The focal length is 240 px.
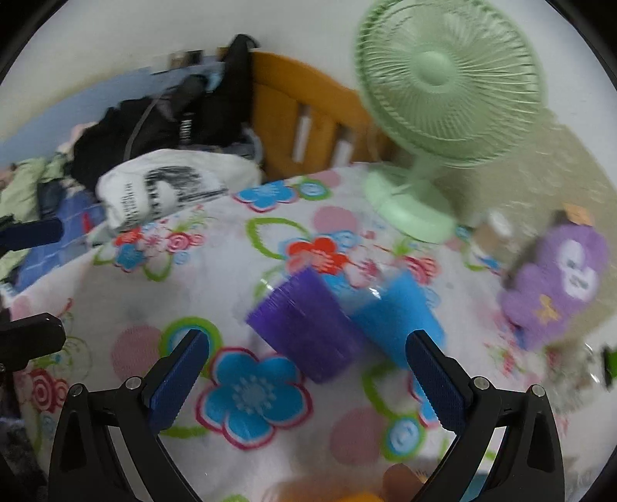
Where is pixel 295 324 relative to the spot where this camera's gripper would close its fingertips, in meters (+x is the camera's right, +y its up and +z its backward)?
(-0.008, -0.001, -0.016)

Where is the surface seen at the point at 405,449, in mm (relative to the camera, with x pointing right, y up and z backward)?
(88, -165, -150)

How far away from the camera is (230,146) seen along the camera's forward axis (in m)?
0.730

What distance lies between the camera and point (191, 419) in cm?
13.9

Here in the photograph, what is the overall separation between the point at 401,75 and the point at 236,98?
0.653m

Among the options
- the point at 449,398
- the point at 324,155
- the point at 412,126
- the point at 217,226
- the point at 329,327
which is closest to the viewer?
the point at 449,398

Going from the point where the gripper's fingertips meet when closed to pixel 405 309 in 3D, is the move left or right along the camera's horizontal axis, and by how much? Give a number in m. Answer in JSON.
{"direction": "right", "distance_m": 0.072}

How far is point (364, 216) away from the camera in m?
0.313

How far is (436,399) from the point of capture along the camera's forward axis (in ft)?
0.236

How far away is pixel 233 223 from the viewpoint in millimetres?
259

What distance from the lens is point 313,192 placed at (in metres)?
0.319

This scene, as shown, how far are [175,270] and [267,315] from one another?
0.126m

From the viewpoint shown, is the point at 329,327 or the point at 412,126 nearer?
the point at 329,327

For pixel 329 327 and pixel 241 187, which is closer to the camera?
pixel 329 327

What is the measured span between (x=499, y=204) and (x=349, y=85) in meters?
0.406

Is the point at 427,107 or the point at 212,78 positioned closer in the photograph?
the point at 427,107

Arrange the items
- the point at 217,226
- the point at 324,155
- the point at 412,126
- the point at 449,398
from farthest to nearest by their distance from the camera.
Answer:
1. the point at 324,155
2. the point at 217,226
3. the point at 412,126
4. the point at 449,398

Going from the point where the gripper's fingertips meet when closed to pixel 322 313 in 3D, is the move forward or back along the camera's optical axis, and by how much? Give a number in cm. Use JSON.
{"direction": "forward", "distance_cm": 2.0}

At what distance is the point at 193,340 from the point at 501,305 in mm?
392

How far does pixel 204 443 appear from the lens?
131 mm

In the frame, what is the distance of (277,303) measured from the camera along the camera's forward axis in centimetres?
14.5

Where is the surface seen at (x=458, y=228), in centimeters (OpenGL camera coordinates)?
(27.1, 6.4, -35.8)

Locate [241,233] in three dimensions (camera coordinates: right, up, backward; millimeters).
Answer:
(-72, 34, -254)

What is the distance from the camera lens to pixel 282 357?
0.187 m

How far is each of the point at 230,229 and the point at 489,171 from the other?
1.351 feet

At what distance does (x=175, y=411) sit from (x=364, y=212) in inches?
12.22

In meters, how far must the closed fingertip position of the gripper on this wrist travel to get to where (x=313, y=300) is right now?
0.025
